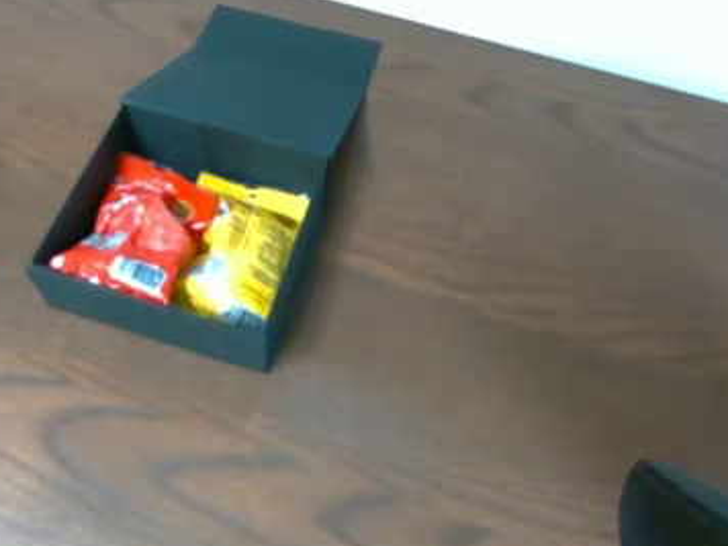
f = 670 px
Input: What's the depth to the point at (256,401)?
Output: 21.3 inches
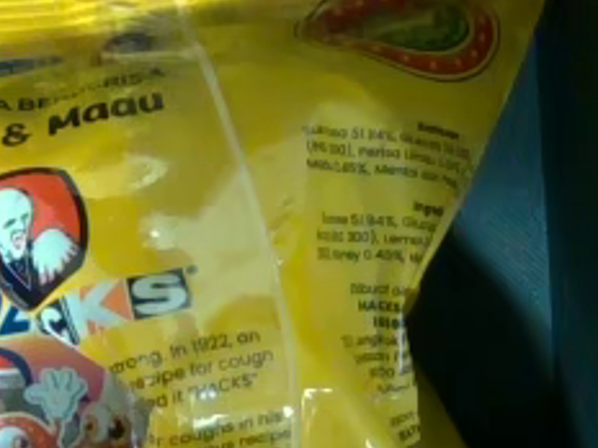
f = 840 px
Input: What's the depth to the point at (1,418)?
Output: 6.0 inches
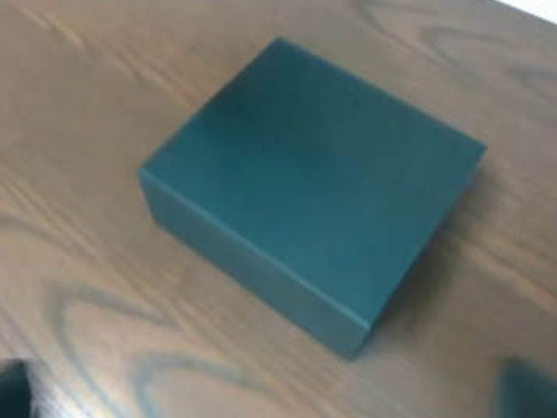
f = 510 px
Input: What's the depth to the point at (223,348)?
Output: 15.4 inches
